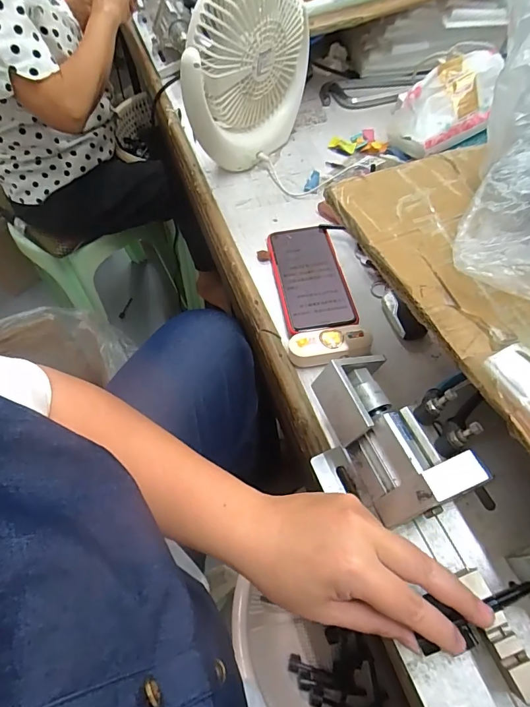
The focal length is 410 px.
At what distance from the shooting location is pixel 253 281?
479mm

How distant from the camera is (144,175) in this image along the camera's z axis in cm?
82.3

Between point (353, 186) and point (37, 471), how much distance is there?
12.91 inches

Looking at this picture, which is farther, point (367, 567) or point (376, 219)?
point (376, 219)

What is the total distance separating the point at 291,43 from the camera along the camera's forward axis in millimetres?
519

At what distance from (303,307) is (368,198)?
13.4 cm

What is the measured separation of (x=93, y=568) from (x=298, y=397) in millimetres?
240

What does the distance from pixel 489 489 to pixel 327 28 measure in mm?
641

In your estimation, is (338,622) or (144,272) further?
(144,272)

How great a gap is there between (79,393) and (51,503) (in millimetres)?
135

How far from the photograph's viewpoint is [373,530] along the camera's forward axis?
0.247 meters

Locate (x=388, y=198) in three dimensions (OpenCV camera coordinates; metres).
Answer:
(0.109, -0.136, 0.356)

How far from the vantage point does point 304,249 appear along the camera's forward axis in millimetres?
496

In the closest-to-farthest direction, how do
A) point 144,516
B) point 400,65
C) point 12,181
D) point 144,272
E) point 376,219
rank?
1. point 144,516
2. point 376,219
3. point 400,65
4. point 12,181
5. point 144,272

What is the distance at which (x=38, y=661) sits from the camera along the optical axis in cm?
16.9

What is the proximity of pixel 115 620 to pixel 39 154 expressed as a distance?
2.742 ft

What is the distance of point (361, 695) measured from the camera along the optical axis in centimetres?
49.5

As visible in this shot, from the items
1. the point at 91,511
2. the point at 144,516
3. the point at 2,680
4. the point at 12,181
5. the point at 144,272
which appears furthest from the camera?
the point at 144,272

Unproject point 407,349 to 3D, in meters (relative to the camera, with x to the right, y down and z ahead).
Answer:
(0.152, -0.004, 0.435)

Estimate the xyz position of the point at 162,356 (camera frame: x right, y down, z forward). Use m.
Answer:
(-0.116, 0.003, 0.457)

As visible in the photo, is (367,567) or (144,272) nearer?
(367,567)

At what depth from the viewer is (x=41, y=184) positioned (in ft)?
2.611

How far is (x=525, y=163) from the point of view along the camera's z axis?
28.6cm
